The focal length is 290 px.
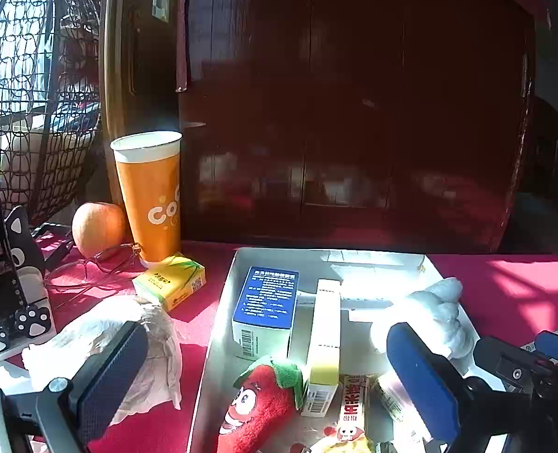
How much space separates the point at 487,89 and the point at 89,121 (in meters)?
0.918

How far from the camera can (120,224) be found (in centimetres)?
35.9

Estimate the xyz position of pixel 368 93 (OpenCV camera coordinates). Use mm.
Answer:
(117, -175, 334)

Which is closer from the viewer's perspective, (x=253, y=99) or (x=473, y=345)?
(x=473, y=345)

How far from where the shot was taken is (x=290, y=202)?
0.408m

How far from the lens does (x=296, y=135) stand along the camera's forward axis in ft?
1.193

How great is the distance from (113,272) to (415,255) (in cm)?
39.9

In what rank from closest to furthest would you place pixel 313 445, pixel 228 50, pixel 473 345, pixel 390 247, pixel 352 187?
pixel 313 445
pixel 473 345
pixel 228 50
pixel 352 187
pixel 390 247

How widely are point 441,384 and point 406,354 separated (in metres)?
0.024

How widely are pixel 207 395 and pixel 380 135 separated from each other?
36.0 centimetres

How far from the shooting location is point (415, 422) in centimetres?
16.6

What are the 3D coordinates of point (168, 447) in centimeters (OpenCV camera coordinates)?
(-8.4, 17.2, 16.1)

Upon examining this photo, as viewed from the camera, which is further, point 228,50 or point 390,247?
point 390,247

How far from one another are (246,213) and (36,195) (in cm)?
64.7

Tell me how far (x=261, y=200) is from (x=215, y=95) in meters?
0.160

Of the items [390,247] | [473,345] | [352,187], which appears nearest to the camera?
[473,345]

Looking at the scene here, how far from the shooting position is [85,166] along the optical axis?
732 millimetres

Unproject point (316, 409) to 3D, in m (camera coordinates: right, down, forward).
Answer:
(0.031, 0.143, 0.190)

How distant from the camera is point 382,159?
0.374 m

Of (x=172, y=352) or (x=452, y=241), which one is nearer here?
(x=172, y=352)

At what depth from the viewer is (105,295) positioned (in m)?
0.303

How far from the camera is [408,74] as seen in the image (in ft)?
1.039

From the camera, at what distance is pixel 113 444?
150mm
